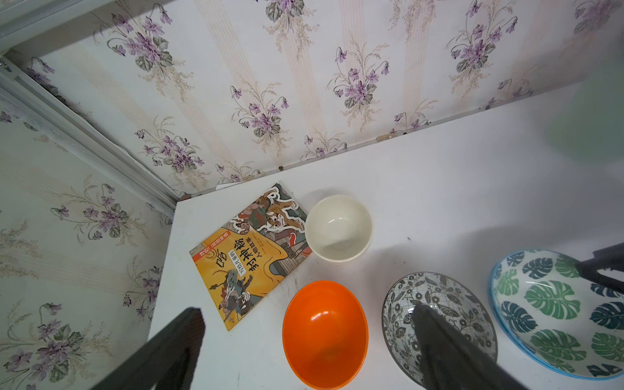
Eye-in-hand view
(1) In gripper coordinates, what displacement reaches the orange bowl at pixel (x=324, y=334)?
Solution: 0.024 m to the right / 0.230 m down / 0.135 m forward
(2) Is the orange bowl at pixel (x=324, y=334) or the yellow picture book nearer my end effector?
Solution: The orange bowl
